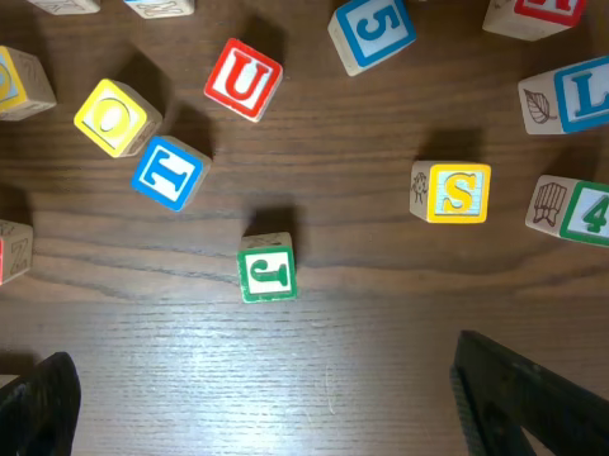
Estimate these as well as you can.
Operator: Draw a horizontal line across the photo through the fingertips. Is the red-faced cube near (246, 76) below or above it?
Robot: Above
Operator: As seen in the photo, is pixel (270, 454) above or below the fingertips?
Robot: Below
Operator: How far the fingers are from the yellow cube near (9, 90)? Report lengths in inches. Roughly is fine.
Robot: Approx. 8 in
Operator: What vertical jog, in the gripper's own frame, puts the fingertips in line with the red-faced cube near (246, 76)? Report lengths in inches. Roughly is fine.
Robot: 2 in up
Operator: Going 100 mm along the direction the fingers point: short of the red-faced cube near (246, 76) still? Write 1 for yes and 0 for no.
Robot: 1
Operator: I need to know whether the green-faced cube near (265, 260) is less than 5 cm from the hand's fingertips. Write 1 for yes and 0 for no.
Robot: 0
